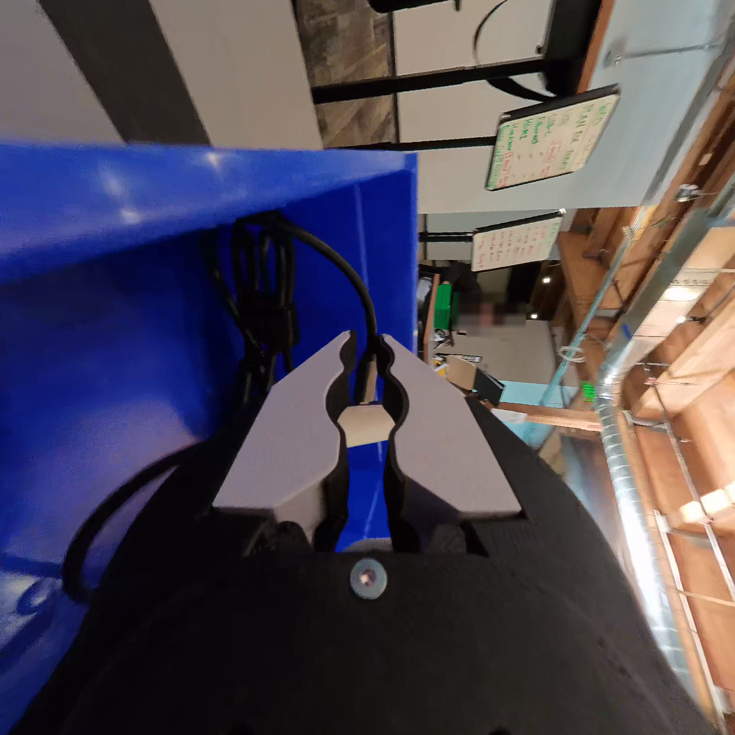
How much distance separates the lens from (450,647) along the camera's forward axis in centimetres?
4.3

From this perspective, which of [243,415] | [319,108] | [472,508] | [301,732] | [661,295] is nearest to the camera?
[301,732]

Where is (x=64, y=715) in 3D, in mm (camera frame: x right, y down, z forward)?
(-39, 45, 40)

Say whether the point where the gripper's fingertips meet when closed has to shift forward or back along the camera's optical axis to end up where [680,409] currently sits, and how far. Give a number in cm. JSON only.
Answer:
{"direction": "forward", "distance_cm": 331.5}

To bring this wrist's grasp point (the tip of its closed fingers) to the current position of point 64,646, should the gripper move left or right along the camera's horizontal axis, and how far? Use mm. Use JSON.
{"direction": "left", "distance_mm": 104}

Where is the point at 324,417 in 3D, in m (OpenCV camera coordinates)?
(-0.012, 0.014, 0.086)

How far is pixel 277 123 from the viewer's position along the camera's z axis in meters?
0.204

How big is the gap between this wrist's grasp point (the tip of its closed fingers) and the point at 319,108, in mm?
2259

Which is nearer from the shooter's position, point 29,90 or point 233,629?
point 233,629

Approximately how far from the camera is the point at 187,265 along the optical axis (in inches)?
5.56

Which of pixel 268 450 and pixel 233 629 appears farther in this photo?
pixel 268 450

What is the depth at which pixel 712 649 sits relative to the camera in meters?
2.542

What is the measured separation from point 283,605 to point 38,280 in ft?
0.376

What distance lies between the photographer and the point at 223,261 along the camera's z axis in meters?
0.158

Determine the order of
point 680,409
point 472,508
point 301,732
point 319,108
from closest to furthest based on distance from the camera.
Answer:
point 301,732 → point 472,508 → point 319,108 → point 680,409

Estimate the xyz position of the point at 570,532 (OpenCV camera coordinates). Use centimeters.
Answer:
(4.0, 3.2, 6.0)

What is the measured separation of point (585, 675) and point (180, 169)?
89 millimetres

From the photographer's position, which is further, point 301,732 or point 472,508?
point 472,508

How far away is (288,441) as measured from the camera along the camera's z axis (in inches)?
3.09

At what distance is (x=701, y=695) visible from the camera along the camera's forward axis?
221.2 cm

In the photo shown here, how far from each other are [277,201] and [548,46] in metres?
1.410

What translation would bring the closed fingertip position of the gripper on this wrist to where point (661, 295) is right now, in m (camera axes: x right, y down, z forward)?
(2.632, -0.628, 2.610)

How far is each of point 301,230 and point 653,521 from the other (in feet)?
13.711

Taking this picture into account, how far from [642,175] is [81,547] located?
511.1 centimetres

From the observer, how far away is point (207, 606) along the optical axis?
0.046m

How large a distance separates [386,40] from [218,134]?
4163mm

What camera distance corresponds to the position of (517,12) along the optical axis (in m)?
2.672
